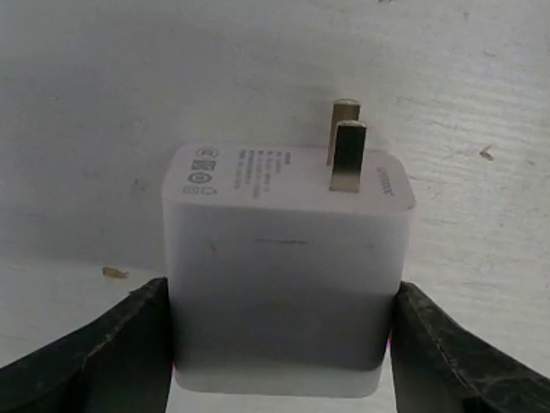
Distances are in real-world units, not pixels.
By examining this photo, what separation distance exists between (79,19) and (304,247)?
2.80 inches

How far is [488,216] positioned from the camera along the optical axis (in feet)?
0.50

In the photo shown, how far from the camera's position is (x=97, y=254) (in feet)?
0.53

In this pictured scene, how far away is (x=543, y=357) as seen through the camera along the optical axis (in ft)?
0.58

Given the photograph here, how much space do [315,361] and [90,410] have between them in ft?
0.20

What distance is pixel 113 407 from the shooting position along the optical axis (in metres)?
0.10

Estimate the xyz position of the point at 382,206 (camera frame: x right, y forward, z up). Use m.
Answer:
(0.023, 0.119, 0.000)

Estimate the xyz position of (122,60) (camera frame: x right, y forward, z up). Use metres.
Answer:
(-0.035, 0.134, 0.034)

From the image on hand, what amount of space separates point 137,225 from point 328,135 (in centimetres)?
5.7

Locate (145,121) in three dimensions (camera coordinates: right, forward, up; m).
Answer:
(-0.031, 0.141, 0.021)

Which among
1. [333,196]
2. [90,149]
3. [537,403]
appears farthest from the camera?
[90,149]

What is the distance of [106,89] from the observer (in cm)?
13.8

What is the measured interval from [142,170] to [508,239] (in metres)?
0.10

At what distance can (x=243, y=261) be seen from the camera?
0.12 m

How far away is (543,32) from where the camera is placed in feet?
0.42

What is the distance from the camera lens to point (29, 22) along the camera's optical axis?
0.428 feet

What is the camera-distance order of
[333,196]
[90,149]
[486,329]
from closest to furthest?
[333,196]
[90,149]
[486,329]

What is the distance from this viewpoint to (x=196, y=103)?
0.14 m

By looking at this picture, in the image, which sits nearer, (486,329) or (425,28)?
(425,28)

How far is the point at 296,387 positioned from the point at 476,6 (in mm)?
99

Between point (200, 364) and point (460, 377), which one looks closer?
point (460, 377)

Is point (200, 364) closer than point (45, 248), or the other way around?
point (200, 364)

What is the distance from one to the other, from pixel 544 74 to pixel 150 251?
11.1 cm
